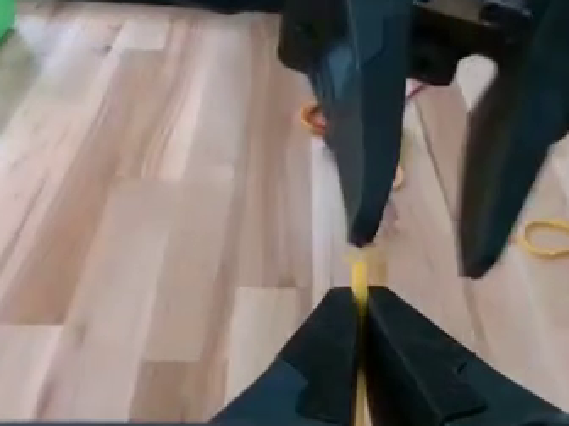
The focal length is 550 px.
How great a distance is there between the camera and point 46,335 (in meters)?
0.287

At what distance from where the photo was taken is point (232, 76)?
468 millimetres

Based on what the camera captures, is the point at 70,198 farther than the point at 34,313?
Yes

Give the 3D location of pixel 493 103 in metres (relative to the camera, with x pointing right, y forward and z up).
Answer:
(0.054, 0.140, 0.028)

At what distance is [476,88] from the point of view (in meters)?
0.473

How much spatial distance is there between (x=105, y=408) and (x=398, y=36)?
22.1 cm

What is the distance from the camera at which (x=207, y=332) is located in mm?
292

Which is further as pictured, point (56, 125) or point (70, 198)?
point (56, 125)

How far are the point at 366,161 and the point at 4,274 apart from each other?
27.1cm

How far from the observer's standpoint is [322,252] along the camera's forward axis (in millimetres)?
335

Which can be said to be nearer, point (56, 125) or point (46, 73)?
point (56, 125)

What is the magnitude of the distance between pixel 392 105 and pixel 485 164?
0.027m

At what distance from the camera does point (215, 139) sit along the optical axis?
0.407 metres

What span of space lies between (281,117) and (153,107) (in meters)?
0.100

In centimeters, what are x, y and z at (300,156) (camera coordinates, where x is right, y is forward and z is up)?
(1.2, 39.7, 4.1)

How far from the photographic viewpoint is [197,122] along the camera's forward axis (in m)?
0.421

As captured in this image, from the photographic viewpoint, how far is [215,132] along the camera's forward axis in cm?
41.4
